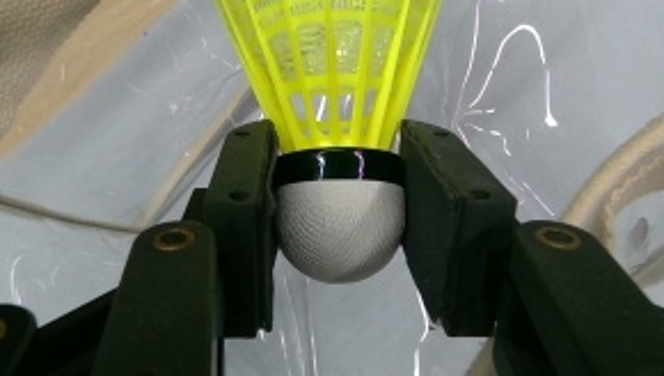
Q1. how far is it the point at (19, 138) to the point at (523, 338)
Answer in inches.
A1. approximately 13.3 in

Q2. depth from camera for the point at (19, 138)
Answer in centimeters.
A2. approximately 31.3 cm

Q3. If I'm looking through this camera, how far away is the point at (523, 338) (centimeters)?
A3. approximately 7.5 cm

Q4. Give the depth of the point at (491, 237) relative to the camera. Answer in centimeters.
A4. approximately 7.9 cm

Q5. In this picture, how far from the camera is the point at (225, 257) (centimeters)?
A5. approximately 7.8 cm

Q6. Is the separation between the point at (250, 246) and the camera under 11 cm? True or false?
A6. true

